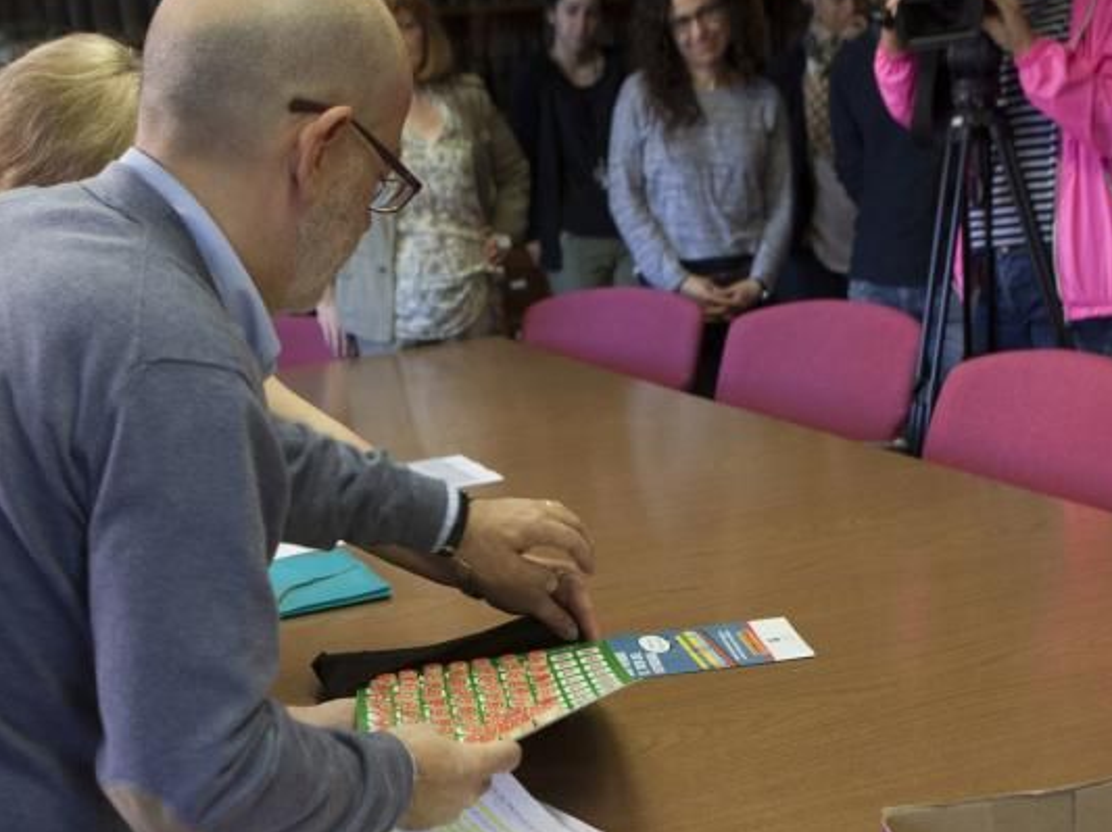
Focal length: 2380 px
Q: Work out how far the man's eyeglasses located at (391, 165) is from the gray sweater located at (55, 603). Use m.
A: 0.447 m or so.
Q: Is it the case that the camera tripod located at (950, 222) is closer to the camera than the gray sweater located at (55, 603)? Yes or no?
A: no
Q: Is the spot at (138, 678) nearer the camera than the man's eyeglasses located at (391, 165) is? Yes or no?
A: yes
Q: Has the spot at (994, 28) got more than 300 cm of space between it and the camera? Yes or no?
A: yes
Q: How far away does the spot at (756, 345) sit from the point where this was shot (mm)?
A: Around 4202 mm.
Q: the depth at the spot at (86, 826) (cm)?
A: Looks like 180.2 cm.
